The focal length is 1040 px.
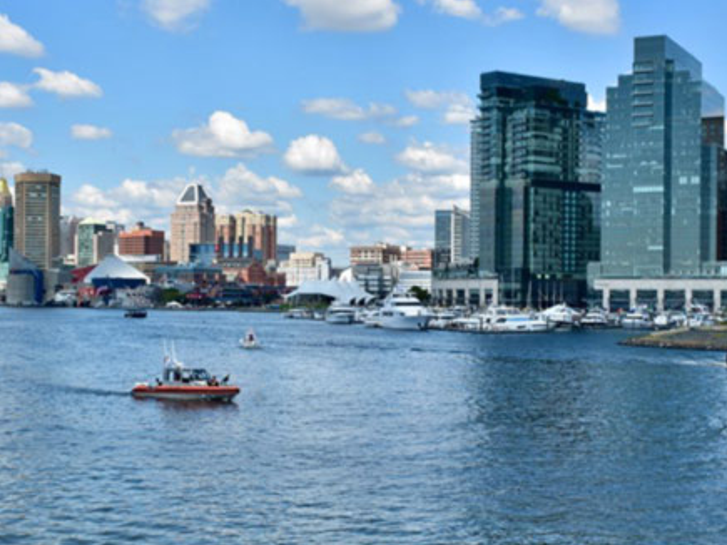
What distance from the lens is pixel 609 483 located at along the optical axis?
49.4 meters

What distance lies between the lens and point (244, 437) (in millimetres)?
61232

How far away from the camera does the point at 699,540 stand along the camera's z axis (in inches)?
1530

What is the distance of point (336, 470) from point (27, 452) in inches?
679

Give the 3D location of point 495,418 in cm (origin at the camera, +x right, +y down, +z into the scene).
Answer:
(926, 1036, 7402)

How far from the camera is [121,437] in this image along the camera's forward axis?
60901 millimetres

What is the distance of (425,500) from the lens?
43959mm

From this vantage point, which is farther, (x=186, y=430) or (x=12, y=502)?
(x=186, y=430)

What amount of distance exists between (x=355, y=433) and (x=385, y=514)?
73.6 ft

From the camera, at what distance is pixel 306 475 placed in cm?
4891

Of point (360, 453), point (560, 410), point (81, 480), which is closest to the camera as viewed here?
point (81, 480)

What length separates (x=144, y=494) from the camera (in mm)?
44241

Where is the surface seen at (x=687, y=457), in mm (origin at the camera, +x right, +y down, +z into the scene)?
(17652, 10129, 58044)

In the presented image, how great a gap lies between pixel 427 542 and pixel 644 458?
24.0 m

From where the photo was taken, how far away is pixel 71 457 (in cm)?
5354

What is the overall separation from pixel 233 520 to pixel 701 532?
58.2 ft

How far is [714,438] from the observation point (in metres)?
65.4

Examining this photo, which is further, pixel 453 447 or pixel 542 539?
pixel 453 447

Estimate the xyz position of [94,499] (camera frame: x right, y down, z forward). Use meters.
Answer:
(-11.34, 9.57, 43.04)

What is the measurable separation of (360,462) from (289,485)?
7336mm

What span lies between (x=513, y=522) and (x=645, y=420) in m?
36.4

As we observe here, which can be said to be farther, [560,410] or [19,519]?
[560,410]

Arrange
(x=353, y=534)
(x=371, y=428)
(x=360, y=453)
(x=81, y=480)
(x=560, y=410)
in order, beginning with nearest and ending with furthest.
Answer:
(x=353, y=534) → (x=81, y=480) → (x=360, y=453) → (x=371, y=428) → (x=560, y=410)
